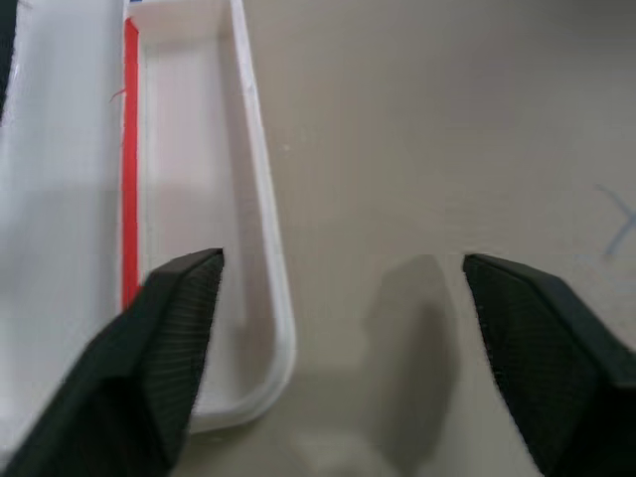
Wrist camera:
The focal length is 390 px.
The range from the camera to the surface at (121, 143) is 13.3cm.
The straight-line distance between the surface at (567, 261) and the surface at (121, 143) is 14.6cm.
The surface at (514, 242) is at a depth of 11.5cm.
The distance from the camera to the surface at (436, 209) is 12.1cm.
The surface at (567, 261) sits 11.1cm from the camera.
